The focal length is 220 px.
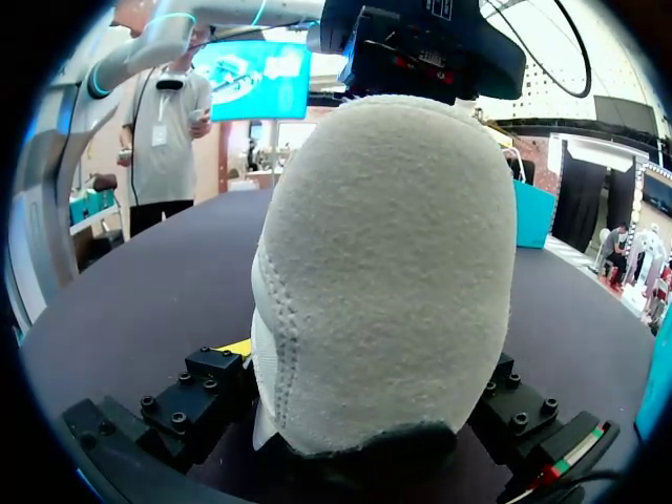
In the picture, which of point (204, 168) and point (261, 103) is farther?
point (204, 168)

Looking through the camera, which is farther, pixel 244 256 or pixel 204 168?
pixel 204 168

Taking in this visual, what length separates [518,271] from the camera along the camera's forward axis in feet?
0.888

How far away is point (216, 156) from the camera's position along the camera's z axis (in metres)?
3.494

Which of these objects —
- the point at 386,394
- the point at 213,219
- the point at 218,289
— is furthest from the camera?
the point at 213,219

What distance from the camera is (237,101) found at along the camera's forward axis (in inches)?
40.41

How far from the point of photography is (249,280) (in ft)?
0.664

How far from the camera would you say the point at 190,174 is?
80.0cm

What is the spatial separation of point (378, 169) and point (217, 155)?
4.824 metres

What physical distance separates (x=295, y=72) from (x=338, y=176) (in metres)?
1.663

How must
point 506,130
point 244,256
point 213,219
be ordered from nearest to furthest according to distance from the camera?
point 244,256 → point 213,219 → point 506,130

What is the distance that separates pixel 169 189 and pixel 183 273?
0.873 meters

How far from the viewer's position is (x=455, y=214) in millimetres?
44

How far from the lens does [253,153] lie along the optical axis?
12.327 feet

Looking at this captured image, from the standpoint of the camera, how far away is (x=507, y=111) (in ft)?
13.444

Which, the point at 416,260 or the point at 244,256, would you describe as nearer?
the point at 416,260

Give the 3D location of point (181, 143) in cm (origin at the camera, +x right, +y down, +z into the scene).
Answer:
(-76.9, -52.2, 68.0)

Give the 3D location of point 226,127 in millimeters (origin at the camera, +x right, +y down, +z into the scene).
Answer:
(-2510, -2639, 3374)

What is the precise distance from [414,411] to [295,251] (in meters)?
0.048

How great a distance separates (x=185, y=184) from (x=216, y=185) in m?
3.616

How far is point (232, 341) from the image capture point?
12.8cm

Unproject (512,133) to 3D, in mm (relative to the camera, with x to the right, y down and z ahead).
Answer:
(4752, -3649, 4403)

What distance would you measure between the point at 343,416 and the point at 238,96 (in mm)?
1631
